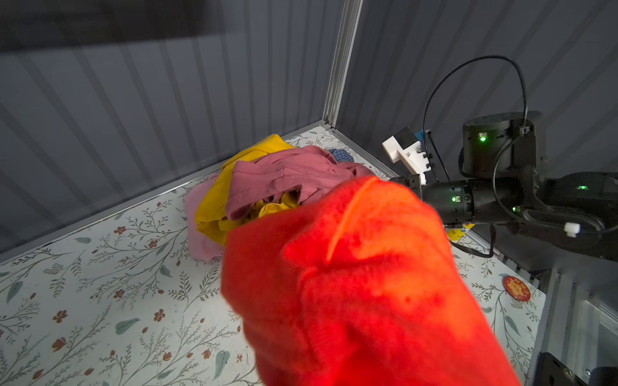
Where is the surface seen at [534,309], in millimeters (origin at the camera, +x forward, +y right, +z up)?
(439, 458, -221)

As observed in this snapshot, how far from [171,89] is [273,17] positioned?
261 mm

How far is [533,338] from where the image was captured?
405 millimetres

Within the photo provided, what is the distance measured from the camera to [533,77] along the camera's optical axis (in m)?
0.406

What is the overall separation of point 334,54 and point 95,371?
81.9 cm

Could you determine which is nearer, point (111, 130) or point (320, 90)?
point (111, 130)

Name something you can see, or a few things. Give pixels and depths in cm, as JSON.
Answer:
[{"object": "round red sticker", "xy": [517, 289], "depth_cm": 45.7}]

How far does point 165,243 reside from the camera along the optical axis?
42.7cm

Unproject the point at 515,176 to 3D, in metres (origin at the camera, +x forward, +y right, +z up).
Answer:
(0.244, 0.232, 0.018)

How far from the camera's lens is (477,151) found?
0.254m

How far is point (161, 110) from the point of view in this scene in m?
0.436

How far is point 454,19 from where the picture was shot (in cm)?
45.3

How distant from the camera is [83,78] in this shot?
337mm

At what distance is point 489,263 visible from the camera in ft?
1.615

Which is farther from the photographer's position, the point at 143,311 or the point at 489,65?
the point at 489,65

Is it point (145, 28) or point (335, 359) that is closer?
point (335, 359)

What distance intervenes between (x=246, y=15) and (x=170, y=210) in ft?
1.354

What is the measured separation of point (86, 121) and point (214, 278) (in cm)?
33.4
